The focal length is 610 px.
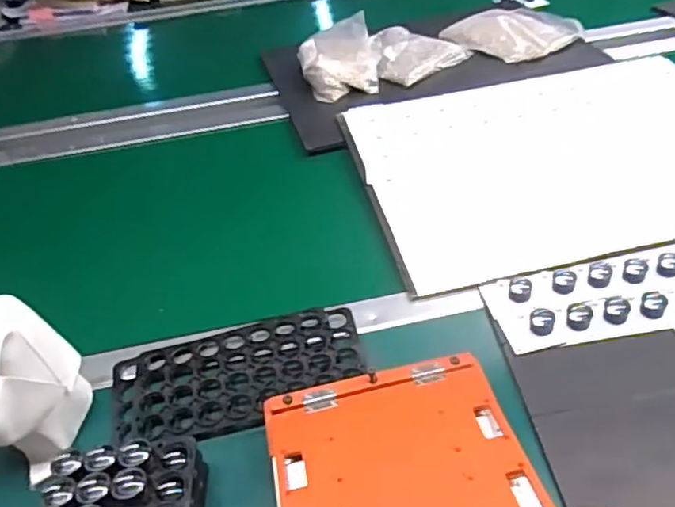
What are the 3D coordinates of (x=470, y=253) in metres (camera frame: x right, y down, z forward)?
(0.137, 0.000, 0.619)

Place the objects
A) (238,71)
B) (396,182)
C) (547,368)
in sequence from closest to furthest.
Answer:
(547,368)
(396,182)
(238,71)

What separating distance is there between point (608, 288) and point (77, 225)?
0.749 meters

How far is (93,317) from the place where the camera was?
984 mm

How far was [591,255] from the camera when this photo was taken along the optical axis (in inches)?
23.10

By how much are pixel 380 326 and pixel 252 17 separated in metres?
1.020

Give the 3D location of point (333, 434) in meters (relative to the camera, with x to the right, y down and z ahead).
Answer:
(-0.002, 0.128, 0.423)

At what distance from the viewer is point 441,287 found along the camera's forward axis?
1.907ft

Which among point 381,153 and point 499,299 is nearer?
point 499,299

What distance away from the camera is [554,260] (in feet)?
1.931

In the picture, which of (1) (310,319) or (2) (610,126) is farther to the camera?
(2) (610,126)

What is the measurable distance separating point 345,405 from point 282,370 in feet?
0.299

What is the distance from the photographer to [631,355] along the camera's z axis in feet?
1.585

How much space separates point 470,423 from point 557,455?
0.248ft

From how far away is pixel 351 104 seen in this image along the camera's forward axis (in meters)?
0.866

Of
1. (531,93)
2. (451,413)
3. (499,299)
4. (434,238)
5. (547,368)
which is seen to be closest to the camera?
(451,413)

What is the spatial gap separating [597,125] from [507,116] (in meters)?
0.111

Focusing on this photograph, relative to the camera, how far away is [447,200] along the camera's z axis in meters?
0.689

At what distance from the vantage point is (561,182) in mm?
687

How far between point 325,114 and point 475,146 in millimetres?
228

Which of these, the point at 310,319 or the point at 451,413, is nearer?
the point at 451,413

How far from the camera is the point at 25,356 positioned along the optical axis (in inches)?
17.71

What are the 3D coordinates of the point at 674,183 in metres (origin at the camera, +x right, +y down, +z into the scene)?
(0.373, -0.078, 0.654)
